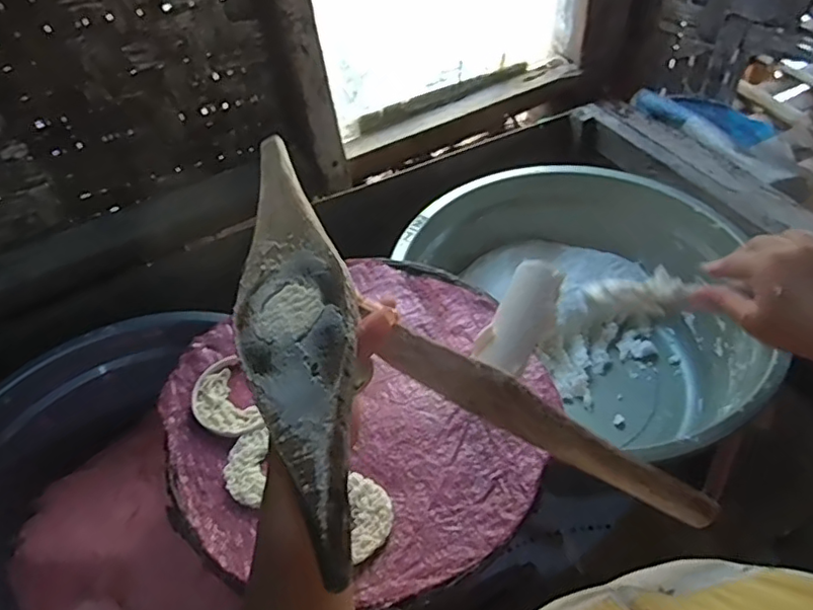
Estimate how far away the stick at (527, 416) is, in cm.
35.3
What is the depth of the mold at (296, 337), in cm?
30.5
